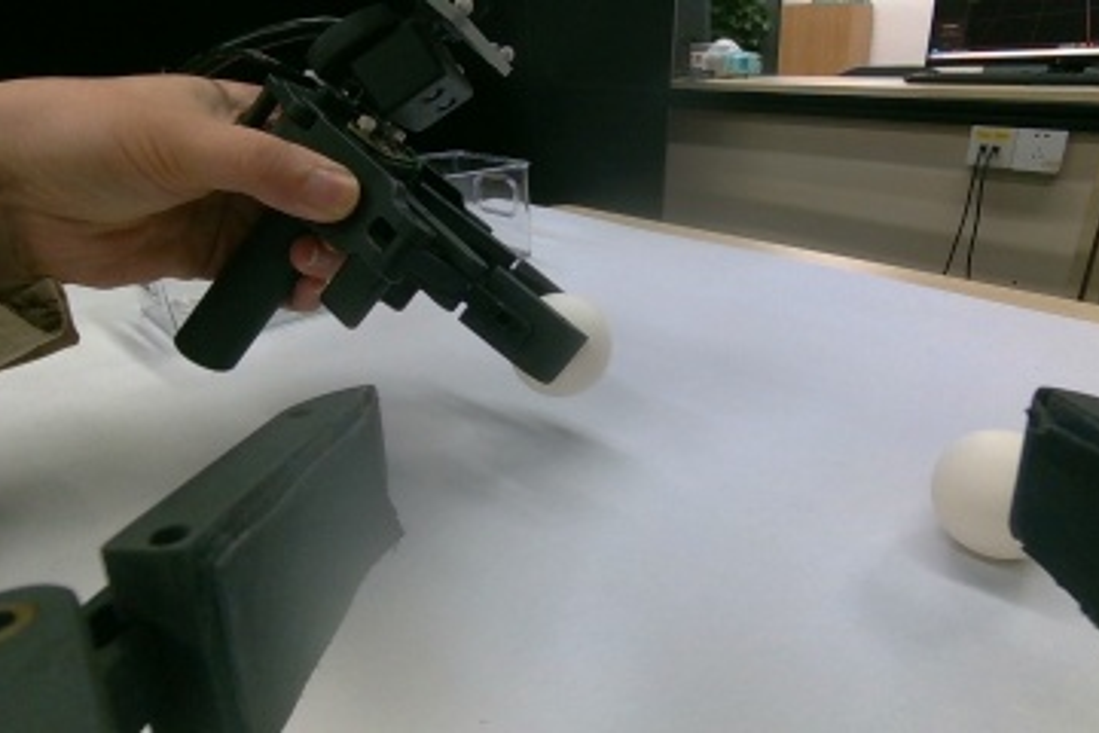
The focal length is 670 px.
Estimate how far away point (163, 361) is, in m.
0.361
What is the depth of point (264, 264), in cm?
24.2
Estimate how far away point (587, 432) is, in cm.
28.6
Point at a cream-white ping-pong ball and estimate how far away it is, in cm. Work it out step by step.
Pixel: (972, 481)
Edges: (975, 432), (979, 551)
Span in pixels = sqrt((979 - 975)**2 + (551 - 432)**2) = 119 px
Actual span ~ 3.7 cm
Distance = focal length * actual span / span in pixels = 670 * 3.7 / 119 = 20.8 cm
